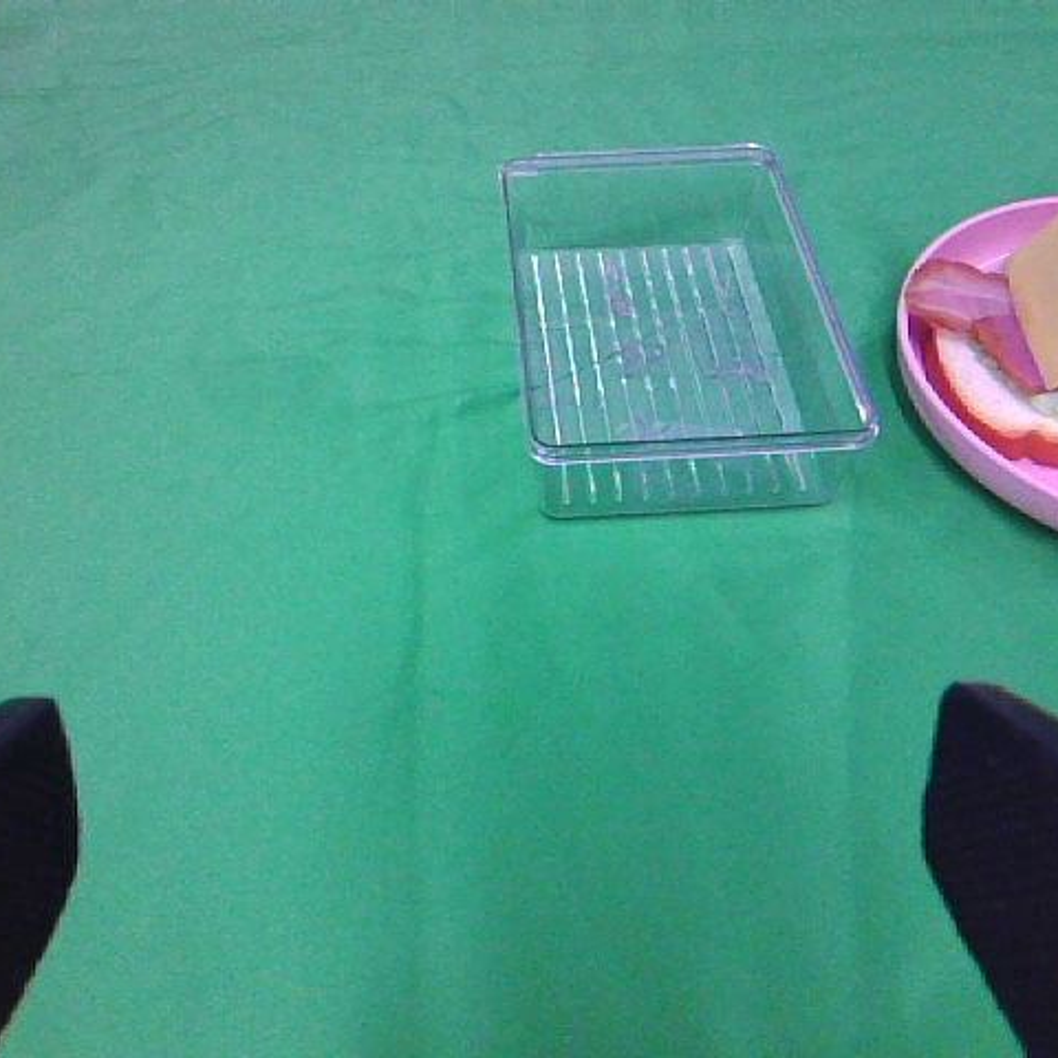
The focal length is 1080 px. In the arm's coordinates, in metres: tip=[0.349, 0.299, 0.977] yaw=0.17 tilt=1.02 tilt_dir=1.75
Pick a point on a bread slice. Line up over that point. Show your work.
Bread slice: pixel (979, 395)
Going straight down, the gripper lands: below the image
Error right in the image ≈ 0.204 m
Error up in the image ≈ 0.257 m
Image right, in the arm's axes = (cos(yaw), sin(yaw)) = (cos(0.17), sin(0.17)) = (0.986, 0.169)
Image up, in the arm's axes = (-sin(yaw), cos(yaw)) = (-0.169, 0.986)
Move = error right × image right + error up × image up = 0.204 × (0.986, 0.169) + 0.257 × (-0.169, 0.986) = (0.158, 0.288) m
Target = tip + move = (0.349, 0.299) + (0.158, 0.288) = (0.507, 0.587) m
Length of the move = √(0.158² + 0.288²) = 0.328 m
Already lined up (within 0.02 m)? 0.328 ≥ 0.02, so no
